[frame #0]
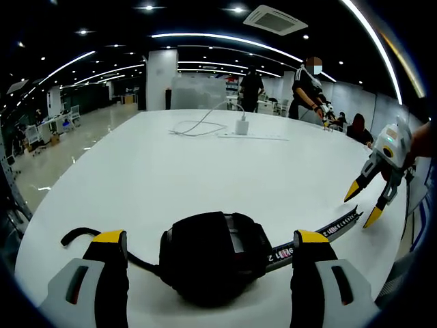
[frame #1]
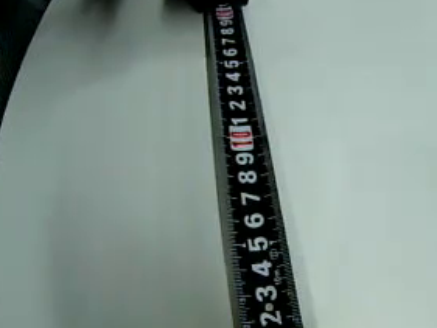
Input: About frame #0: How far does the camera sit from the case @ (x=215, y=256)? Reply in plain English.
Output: The depth of the case @ (x=215, y=256) is 2.7 inches.
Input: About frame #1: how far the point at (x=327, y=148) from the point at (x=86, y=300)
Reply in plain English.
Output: distance from the point at (x=327, y=148) to the point at (x=86, y=300) is roughly 5.5 inches
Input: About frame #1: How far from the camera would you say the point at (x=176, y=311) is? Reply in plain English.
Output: Looking through the camera, the point at (x=176, y=311) is about 5.3 inches away.
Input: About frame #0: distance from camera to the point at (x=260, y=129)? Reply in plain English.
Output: The depth at the point at (x=260, y=129) is 25.2 inches.
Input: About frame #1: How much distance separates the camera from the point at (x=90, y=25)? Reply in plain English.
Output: The point at (x=90, y=25) sits 9.3 inches from the camera.
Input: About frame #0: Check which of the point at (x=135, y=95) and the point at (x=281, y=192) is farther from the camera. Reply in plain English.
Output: Between the point at (x=281, y=192) and the point at (x=135, y=95), the one that lies farther from the camera is the point at (x=135, y=95).
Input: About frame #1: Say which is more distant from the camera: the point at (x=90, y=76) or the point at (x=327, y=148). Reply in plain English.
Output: Between the point at (x=327, y=148) and the point at (x=90, y=76), the one that lies farther from the camera is the point at (x=90, y=76).
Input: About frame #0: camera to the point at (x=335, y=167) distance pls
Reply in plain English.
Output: The z-distance from the camera to the point at (x=335, y=167) is 14.8 inches.
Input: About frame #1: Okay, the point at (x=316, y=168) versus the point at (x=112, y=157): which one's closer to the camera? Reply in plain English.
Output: Of the two, the point at (x=316, y=168) and the point at (x=112, y=157), the one nearest the camera is the point at (x=316, y=168).
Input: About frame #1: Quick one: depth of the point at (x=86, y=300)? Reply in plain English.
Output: The point at (x=86, y=300) sits 5.7 inches from the camera.
